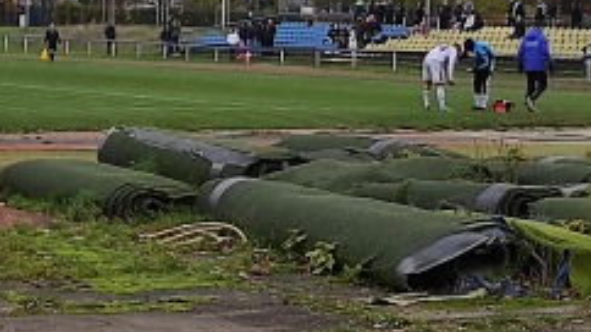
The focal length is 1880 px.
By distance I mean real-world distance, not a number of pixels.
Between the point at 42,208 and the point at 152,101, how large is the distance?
22.5 m

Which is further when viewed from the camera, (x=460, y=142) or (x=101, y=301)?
(x=460, y=142)

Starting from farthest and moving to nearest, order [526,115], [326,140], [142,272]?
1. [526,115]
2. [326,140]
3. [142,272]

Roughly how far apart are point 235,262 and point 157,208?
321cm

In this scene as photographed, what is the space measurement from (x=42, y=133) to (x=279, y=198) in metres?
16.0

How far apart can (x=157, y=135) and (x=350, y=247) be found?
815cm

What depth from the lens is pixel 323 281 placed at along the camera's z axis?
47.6 ft

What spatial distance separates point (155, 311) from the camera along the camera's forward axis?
13100mm

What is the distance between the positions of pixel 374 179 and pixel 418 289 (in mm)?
4794

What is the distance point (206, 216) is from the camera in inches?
711

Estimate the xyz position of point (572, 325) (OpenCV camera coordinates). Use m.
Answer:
(1.84, 1.06, 12.47)

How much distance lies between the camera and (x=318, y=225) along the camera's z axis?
15.6 m

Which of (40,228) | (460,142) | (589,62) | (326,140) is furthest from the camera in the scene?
(589,62)

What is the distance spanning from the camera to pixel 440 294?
538 inches

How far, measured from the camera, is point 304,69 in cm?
6779

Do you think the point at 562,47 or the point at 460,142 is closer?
the point at 460,142

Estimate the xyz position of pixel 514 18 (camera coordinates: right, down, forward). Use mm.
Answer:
(9051, -6117, 77569)

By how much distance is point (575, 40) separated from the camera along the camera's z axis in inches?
2803

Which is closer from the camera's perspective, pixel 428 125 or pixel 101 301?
pixel 101 301

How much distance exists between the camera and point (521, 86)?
55292mm

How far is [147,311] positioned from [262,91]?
116ft

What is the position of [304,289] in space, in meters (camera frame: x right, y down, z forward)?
(0.07, 0.92, 14.14)

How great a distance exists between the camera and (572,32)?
236 ft
